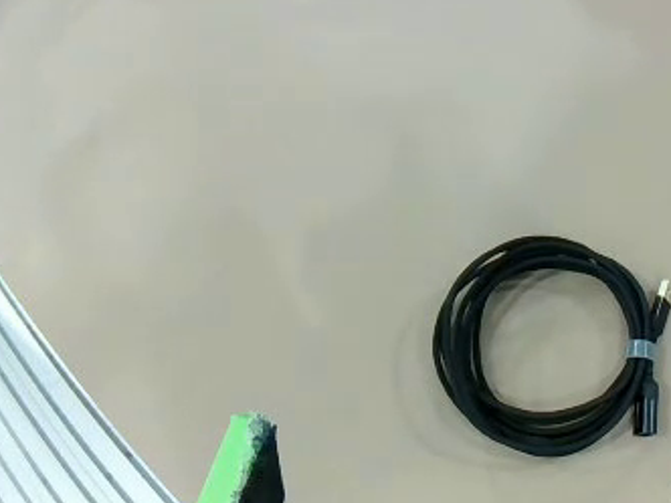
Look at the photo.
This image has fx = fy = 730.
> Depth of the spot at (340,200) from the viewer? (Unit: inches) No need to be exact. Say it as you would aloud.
Twenty-one inches
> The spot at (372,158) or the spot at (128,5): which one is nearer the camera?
The spot at (372,158)
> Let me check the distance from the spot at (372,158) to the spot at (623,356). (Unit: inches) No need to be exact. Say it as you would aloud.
Nine inches
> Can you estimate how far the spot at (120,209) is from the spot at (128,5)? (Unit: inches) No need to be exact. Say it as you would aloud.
Ten inches
